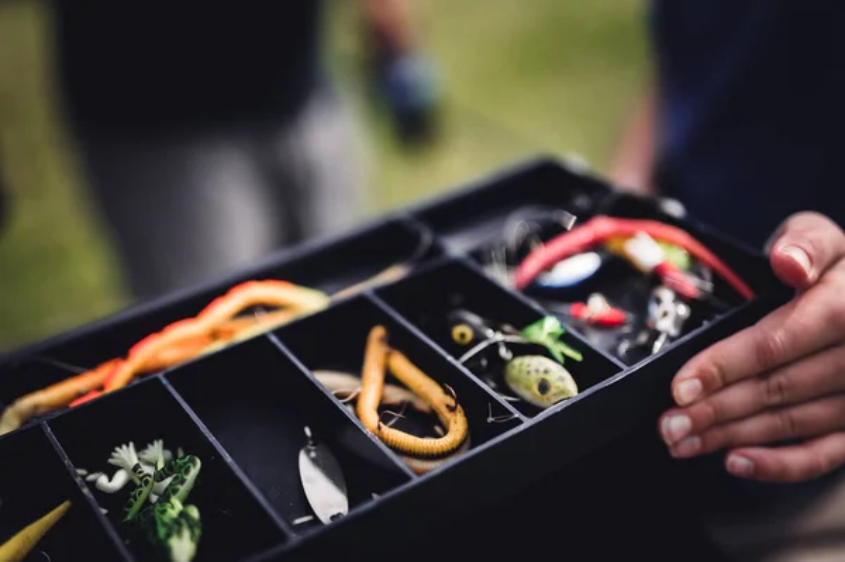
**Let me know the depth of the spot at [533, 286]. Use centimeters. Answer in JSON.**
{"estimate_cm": 58.4}

